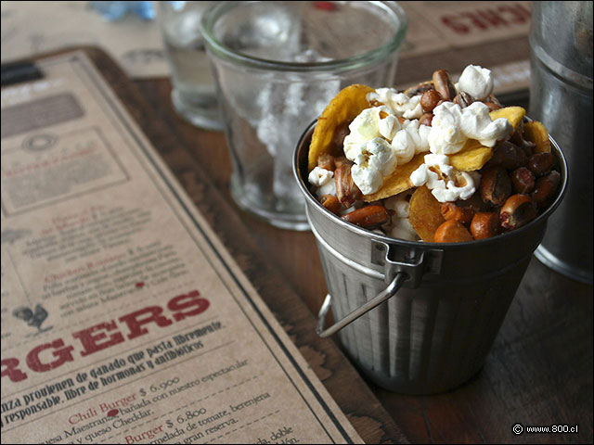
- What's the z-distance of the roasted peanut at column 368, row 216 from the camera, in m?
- 0.354 m
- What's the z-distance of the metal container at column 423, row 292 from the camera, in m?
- 0.360 m
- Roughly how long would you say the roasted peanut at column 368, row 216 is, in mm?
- 17 mm
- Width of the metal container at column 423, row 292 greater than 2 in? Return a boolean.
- true
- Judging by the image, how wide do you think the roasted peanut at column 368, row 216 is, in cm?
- 0.8 cm
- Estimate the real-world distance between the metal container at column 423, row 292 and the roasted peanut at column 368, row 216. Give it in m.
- 0.035 m
